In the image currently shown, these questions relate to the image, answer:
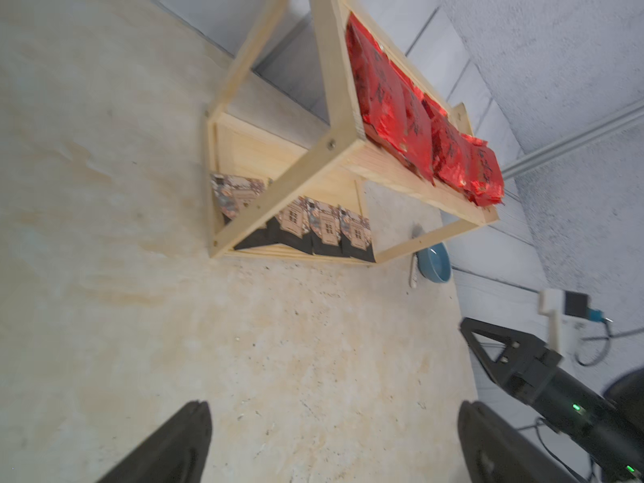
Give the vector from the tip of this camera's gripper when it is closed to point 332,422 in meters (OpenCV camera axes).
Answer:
(0.013, 0.179, 0.269)

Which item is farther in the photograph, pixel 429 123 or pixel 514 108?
pixel 514 108

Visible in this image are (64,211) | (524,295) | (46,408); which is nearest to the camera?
(46,408)

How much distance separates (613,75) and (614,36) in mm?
97

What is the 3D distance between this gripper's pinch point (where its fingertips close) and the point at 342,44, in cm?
19.3

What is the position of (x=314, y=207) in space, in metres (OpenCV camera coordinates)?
(-0.011, -0.049, 0.437)

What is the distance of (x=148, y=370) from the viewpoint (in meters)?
0.245

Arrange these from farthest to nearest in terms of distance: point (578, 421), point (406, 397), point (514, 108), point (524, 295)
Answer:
1. point (524, 295)
2. point (514, 108)
3. point (406, 397)
4. point (578, 421)

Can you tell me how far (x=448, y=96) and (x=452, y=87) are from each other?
1.9 cm

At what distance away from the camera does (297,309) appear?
1.246 feet

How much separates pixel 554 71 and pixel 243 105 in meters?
0.605

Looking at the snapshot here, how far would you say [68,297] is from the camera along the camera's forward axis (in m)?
0.226

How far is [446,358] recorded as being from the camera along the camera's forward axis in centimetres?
63.5

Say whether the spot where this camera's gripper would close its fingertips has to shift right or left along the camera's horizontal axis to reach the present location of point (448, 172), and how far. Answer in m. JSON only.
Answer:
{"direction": "right", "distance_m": 0.123}

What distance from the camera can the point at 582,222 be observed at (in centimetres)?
64.8

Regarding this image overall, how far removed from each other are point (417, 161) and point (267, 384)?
11.05 inches

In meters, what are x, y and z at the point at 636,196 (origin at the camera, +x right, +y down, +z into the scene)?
(0.694, -0.094, 0.586)

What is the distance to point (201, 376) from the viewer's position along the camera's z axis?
273mm

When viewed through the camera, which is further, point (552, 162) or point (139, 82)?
point (552, 162)

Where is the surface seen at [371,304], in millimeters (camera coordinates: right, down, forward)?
(93, 111, 497)

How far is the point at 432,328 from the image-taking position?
631 mm

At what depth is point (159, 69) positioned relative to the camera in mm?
350

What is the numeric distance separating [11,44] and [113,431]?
330 mm

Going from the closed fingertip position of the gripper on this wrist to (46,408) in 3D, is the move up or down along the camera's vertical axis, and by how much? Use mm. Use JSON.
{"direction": "down", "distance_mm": 61}

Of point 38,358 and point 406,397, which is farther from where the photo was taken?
point 406,397

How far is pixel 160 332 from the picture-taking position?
10.29 inches

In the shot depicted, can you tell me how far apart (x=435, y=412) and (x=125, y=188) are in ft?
2.071
